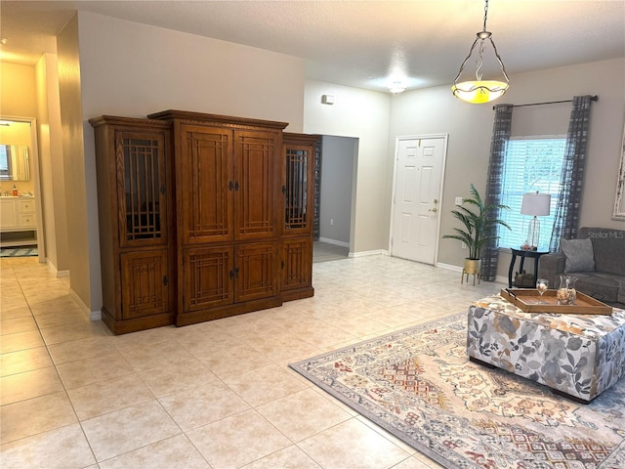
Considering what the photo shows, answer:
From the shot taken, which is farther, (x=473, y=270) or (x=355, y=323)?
(x=473, y=270)

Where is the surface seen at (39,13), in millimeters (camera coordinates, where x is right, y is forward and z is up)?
(-2446, 3781, 1982)

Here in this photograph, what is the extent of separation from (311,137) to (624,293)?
139 inches

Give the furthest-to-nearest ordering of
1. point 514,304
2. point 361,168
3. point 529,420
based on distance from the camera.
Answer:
point 361,168
point 514,304
point 529,420

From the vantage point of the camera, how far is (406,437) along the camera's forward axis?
2391 millimetres

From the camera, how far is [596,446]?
2.36 metres

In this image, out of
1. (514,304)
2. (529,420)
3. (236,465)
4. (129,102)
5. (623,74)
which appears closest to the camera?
(236,465)

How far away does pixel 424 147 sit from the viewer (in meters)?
6.96

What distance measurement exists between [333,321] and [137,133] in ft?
8.30

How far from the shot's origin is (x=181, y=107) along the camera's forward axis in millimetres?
4359

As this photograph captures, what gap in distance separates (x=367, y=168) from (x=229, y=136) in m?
3.80

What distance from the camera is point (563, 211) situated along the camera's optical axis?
16.9 ft

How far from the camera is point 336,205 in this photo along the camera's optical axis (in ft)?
28.9

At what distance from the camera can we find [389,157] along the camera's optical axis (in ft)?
24.8

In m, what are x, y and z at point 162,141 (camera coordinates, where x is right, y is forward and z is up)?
(-1.34, 3.78, 0.83)

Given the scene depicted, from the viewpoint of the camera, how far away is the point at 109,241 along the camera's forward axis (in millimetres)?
3723

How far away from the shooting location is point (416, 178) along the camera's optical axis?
23.4 feet

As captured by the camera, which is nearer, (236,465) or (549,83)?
(236,465)

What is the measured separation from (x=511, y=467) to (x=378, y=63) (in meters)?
4.60

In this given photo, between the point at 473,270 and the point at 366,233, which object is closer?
the point at 473,270

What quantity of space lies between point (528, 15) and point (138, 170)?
11.8 ft

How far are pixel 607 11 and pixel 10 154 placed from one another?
361 inches

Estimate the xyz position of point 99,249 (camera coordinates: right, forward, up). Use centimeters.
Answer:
(-204, 404, -14)
